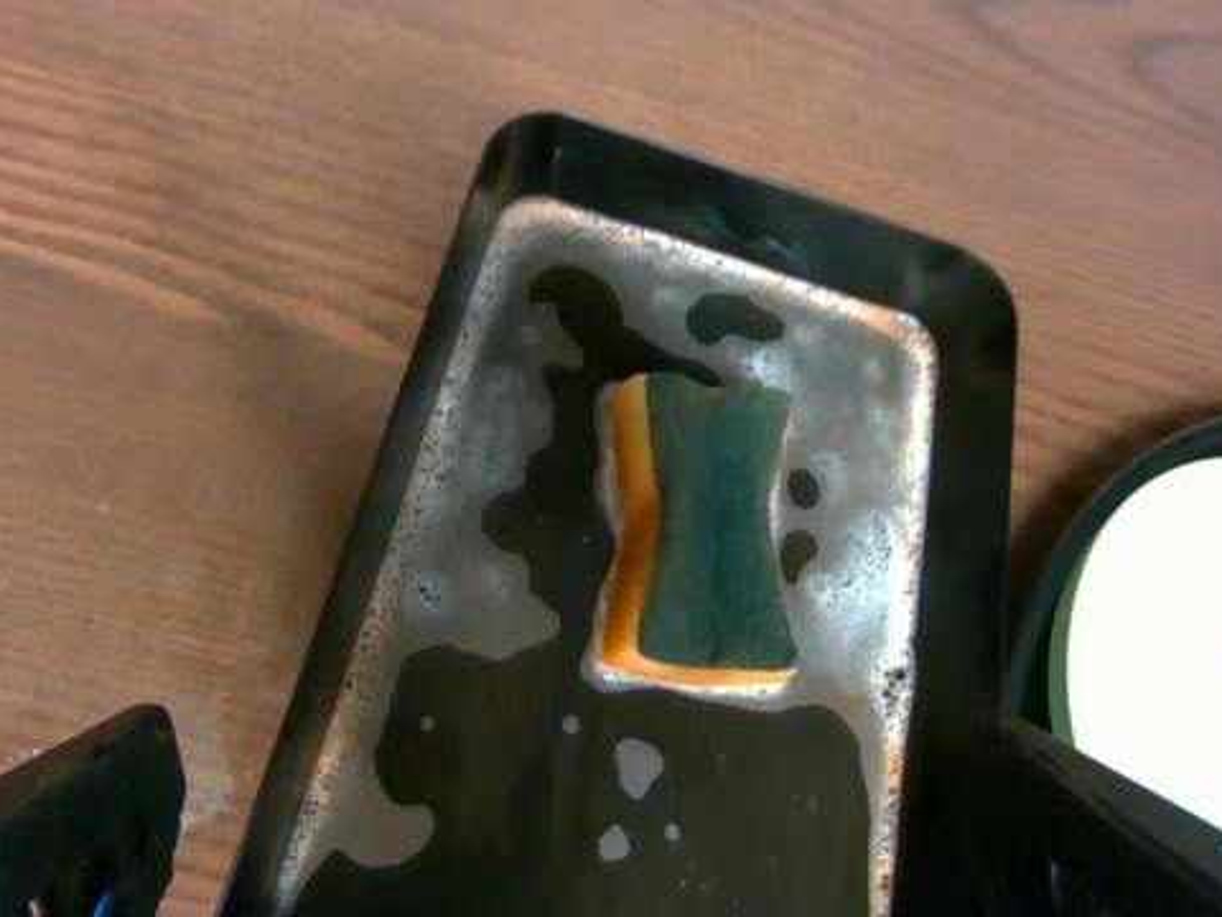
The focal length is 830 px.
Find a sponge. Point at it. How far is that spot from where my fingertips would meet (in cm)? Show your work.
Where the fingertips would meet: at (561, 753), depth ≈ 9.5 cm
Sponge: at (696, 622), depth ≈ 23.3 cm
Forward = object depth - fingertip depth = 23.3 - 9.5 = 13.8 cm
Right of the fingertips ≈ 3.7 cm
Down from the fingertips ≈ 1.2 cm
Total distance = sqrt(forward^2 + right^2 + down^2) = sqrt(13.8^2 + 3.7^2 + 1.2^2) = 14.3 cm
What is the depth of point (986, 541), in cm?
25.6
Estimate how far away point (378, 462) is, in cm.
22.3
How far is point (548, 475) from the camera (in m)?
0.267
